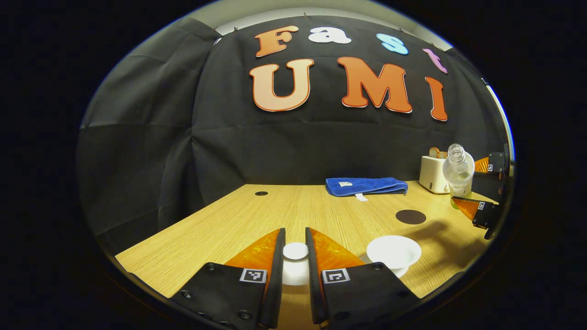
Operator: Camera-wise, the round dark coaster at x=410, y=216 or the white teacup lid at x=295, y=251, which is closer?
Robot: white teacup lid
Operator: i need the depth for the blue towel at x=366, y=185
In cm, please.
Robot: 56.5
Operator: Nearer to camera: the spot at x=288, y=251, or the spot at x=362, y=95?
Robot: spot at x=288, y=251
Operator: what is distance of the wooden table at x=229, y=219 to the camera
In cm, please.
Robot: 35.8
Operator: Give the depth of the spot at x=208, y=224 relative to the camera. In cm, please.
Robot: 31.6
